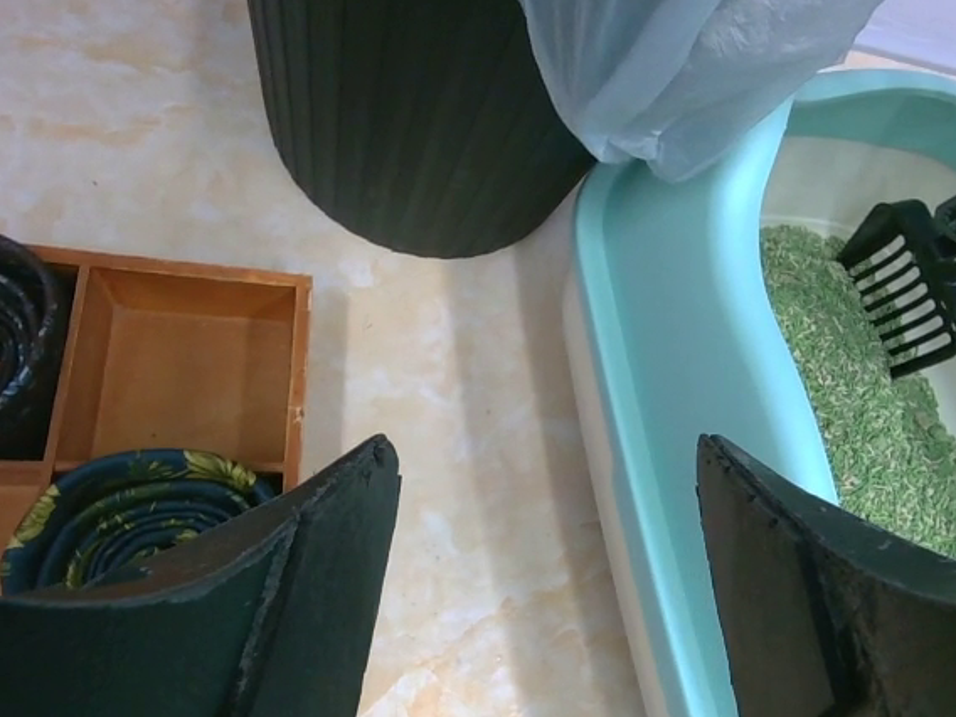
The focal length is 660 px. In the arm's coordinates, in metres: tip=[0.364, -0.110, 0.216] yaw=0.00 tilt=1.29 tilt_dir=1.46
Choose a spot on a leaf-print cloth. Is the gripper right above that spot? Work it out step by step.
Leaf-print cloth: pixel (128, 505)
Going straight down, the gripper lands at: (416, 555)
Gap right in the picture ≈ -0.117 m
Gap up in the picture ≈ 0.008 m
Picture right, in the arm's axes = (cos(yaw), sin(yaw)) = (cos(0.00), sin(0.00)) = (1.000, 0.000)
Picture up, in the arm's axes = (-sin(yaw), cos(yaw)) = (0.000, 1.000)
Move = gap right × picture right + gap up × picture up = -0.117 × (1.000, 0.000) + 0.008 × (0.000, 1.000) = (-0.117, 0.008) m
Goal = tip + move = (0.364, -0.110) + (-0.117, 0.008) = (0.247, -0.102) m
Distance to move = √((-0.117)² + 0.008²) = 0.117 m
Lined up (within 0.02 m)? 0.117 ≥ 0.02, so no
